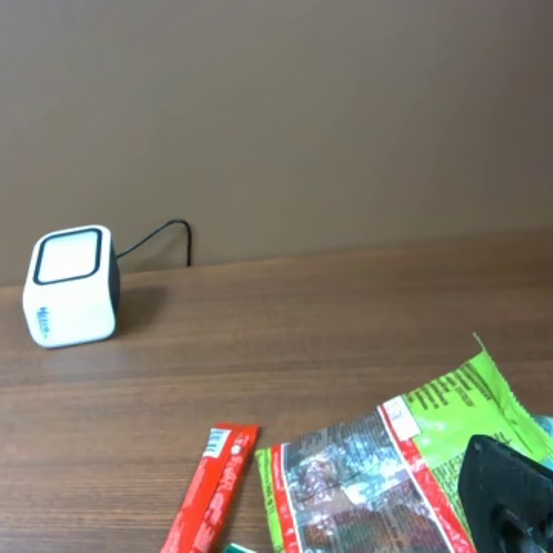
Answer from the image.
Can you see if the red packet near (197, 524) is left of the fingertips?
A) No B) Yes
B)
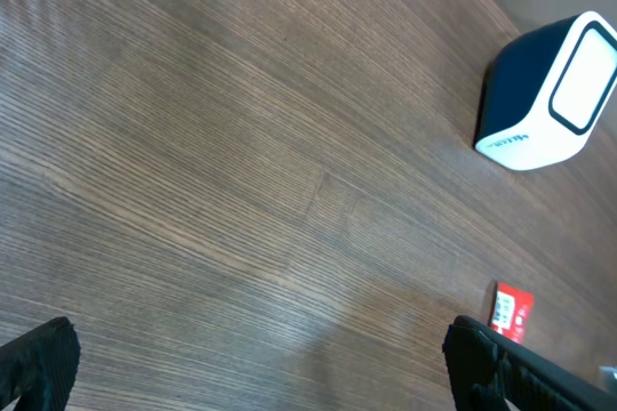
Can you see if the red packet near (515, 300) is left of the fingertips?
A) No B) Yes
A)
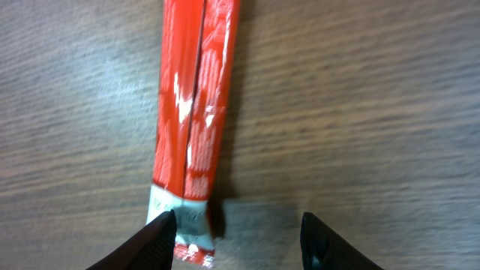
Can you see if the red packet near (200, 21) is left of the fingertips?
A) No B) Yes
B)
